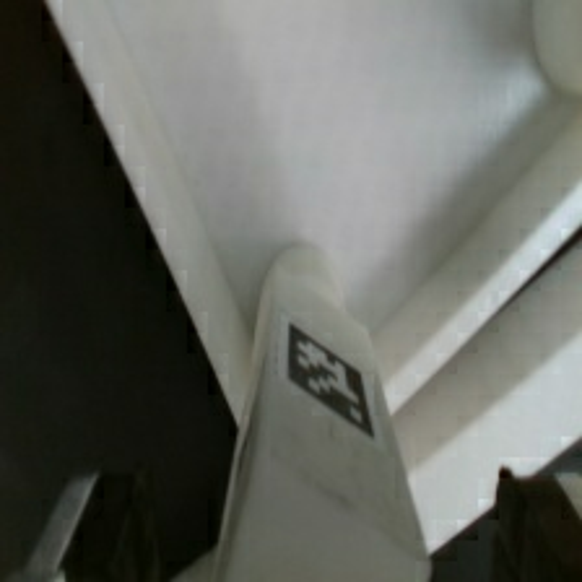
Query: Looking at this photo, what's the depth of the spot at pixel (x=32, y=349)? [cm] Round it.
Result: 16 cm
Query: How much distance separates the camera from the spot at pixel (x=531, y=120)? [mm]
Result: 147 mm
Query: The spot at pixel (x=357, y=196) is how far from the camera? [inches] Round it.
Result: 6 in
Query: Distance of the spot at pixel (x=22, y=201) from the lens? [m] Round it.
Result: 0.15 m
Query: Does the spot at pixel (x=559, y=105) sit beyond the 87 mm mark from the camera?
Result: yes
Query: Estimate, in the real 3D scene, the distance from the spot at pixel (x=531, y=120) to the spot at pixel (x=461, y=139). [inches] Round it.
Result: 1 in
